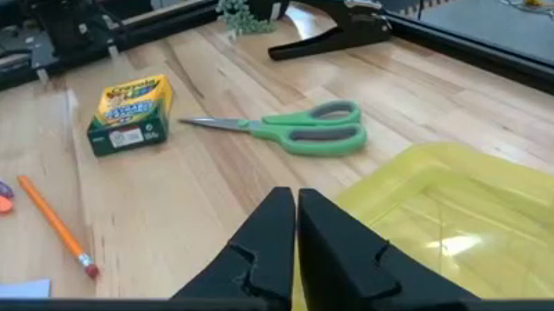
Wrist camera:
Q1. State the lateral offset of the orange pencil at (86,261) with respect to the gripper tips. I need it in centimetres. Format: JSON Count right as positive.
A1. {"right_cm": -12.6}

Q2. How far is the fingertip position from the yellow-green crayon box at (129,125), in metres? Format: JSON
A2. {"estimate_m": 0.338}

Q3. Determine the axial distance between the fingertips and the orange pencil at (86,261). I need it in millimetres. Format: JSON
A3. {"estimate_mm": 157}

